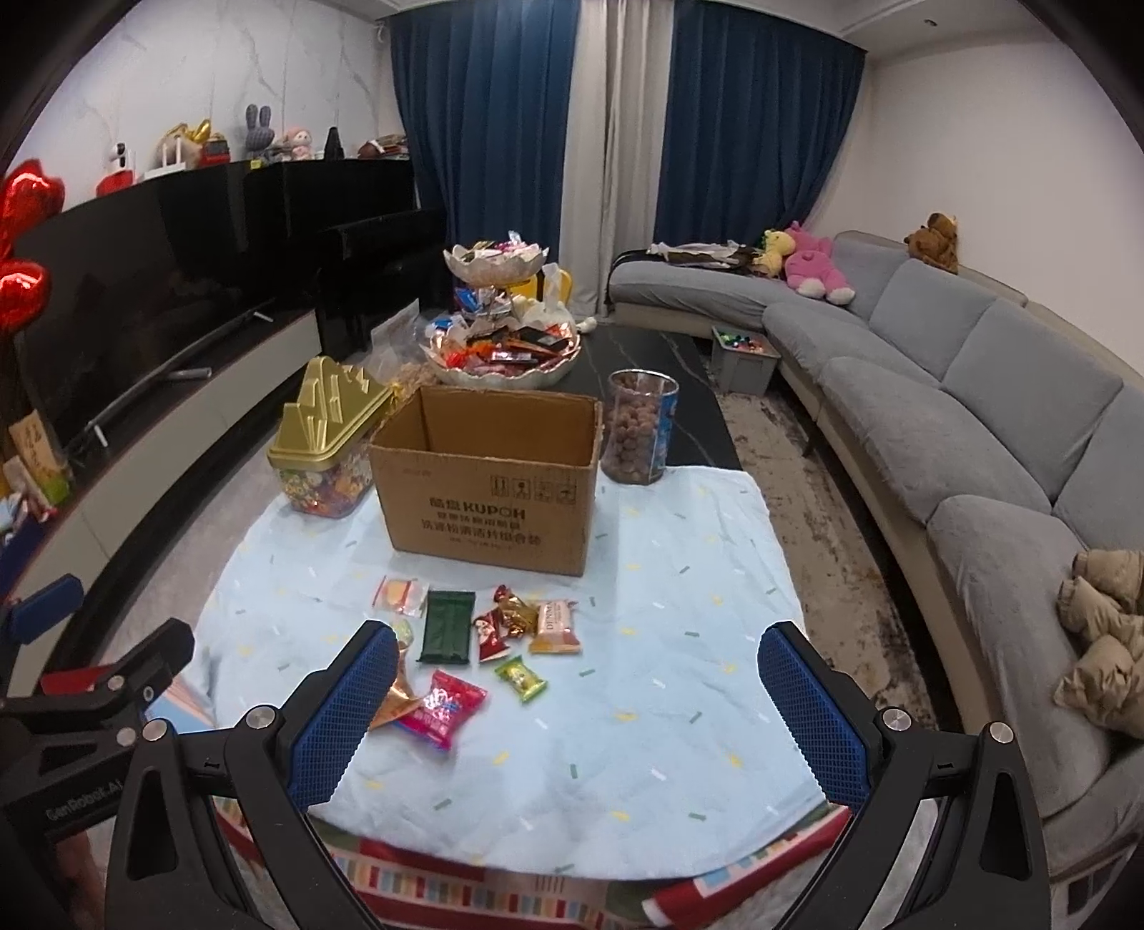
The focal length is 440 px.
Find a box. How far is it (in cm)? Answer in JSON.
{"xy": [478, 476], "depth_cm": 41.1}
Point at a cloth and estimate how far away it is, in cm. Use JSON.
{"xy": [653, 760], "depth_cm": 32.4}
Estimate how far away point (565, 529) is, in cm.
44.0
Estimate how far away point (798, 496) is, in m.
1.277
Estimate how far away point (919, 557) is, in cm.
77.5
